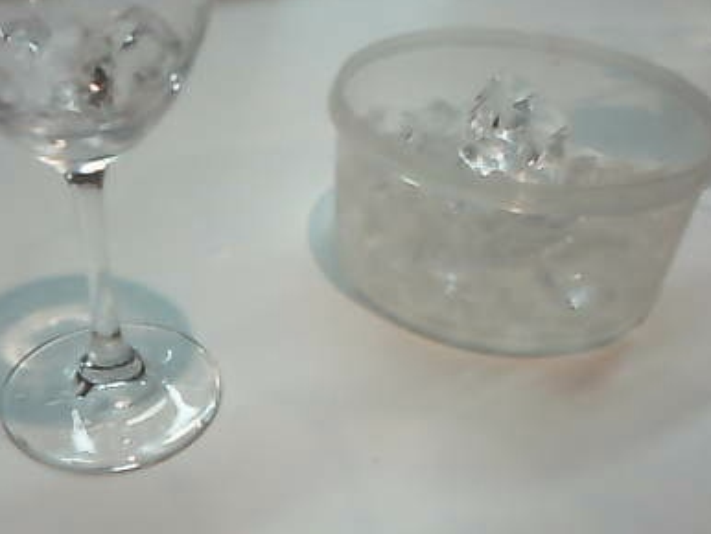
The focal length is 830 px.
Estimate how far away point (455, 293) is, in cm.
31.4
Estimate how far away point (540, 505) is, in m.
0.264
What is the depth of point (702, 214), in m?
0.416
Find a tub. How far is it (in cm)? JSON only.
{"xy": [525, 197], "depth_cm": 28.0}
